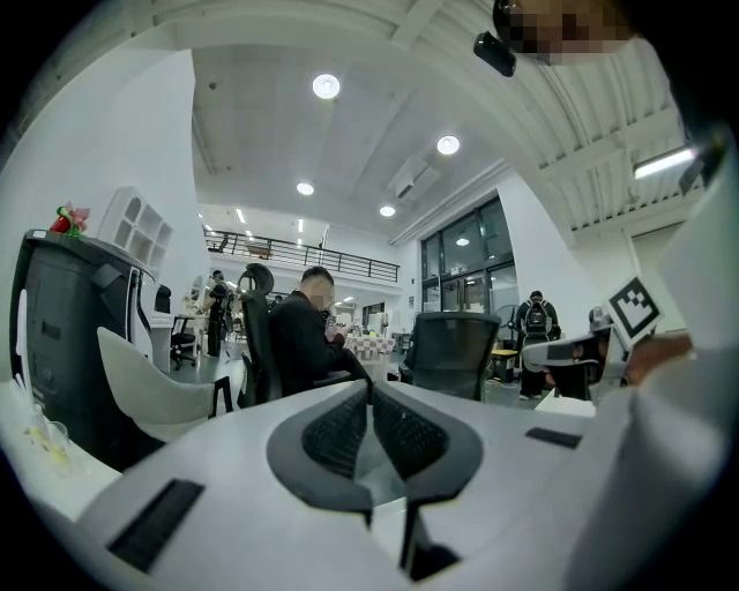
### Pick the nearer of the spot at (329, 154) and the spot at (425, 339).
The spot at (425, 339), I think.

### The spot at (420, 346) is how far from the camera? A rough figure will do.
About 3 feet from the camera.

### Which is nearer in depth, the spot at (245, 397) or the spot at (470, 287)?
It's the spot at (245, 397).

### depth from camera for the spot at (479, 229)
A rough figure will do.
The depth is 14 feet.

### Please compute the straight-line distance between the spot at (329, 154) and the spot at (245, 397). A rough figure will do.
Best guess: 19 feet.

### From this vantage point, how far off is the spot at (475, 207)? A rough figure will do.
The depth is 14 feet.

